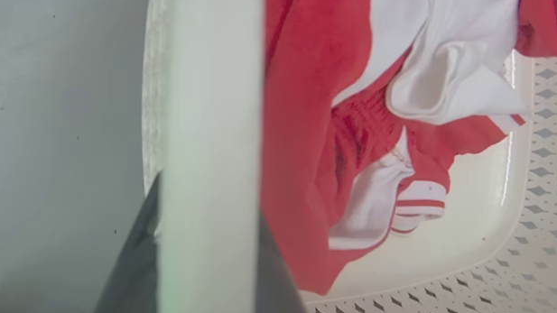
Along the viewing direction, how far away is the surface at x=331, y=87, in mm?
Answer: It's about 162 millimeters away.
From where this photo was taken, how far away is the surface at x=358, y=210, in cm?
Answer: Close to 21.6 centimeters.
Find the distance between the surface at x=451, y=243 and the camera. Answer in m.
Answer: Somewhere near 0.316 meters.
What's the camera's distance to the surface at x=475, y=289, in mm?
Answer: Its depth is about 304 millimeters.
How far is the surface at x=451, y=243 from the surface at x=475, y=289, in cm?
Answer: My estimate is 3.2 centimeters.
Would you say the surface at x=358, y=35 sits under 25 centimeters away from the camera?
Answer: Yes.
